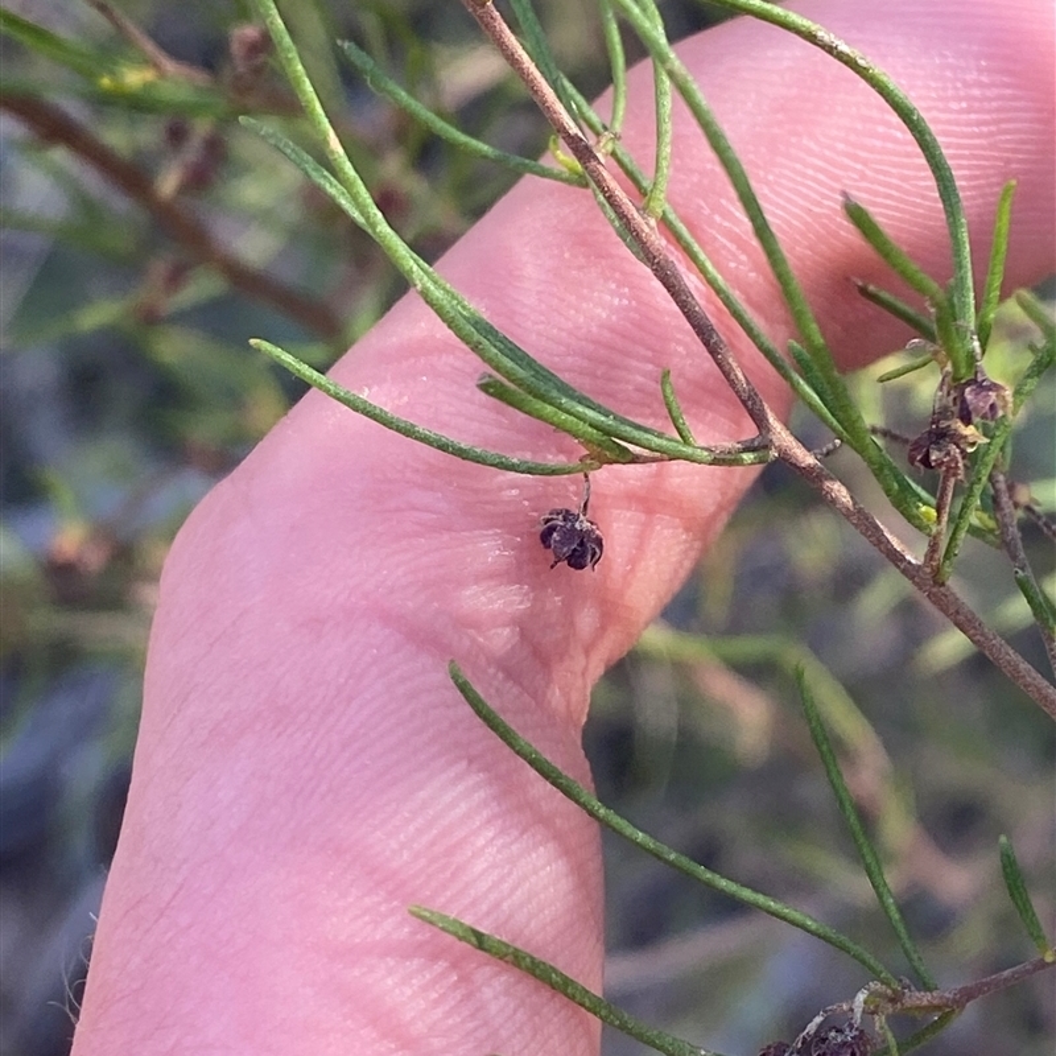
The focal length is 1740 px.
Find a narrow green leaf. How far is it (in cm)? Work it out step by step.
Position in the image: (658, 846)
Edge pixels: (448, 668), (895, 985)
Size in the image = √((895 − 448)² + (985 − 668)²) = 548 px
True size ≈ 2.3 cm
Depth = focal length × true size ÷ size in the image = 1740 × 2.3 ÷ 548 = 7.3 cm
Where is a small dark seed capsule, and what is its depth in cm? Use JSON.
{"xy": [573, 536], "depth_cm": 8.6}
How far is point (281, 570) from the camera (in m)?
0.096
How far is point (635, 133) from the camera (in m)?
0.105
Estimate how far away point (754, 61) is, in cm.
10.5
